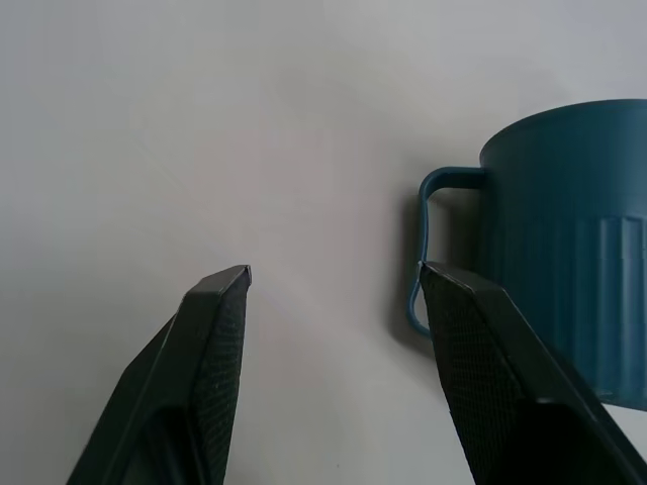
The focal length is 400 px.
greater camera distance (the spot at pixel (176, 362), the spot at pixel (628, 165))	the spot at pixel (628, 165)
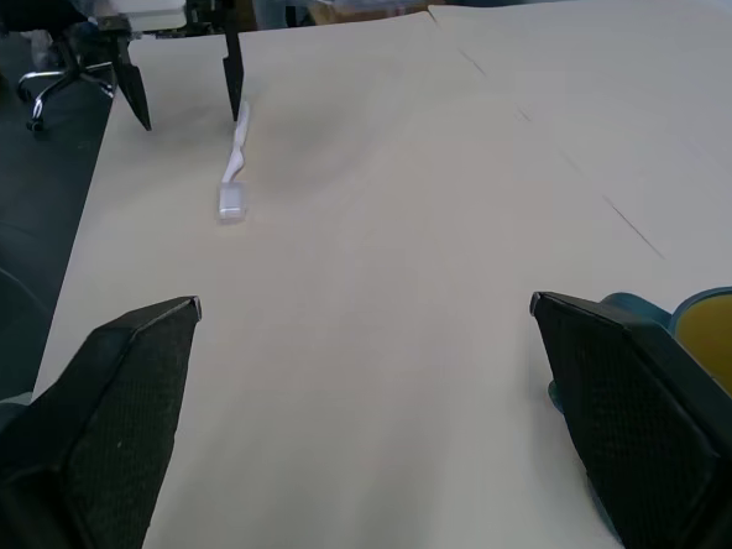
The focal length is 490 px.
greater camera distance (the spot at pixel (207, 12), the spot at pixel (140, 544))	the spot at pixel (207, 12)
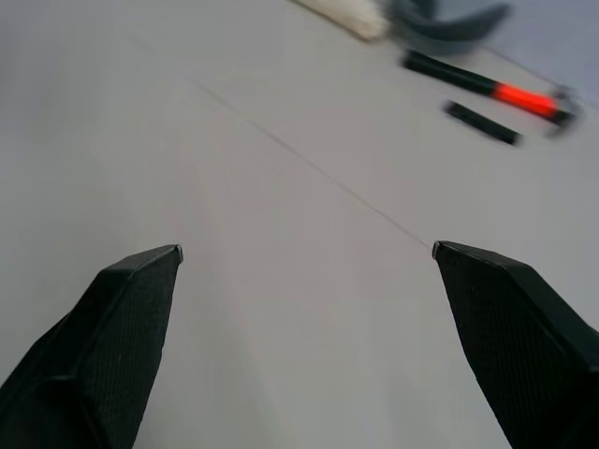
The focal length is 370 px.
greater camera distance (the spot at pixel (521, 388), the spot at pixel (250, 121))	the spot at pixel (250, 121)
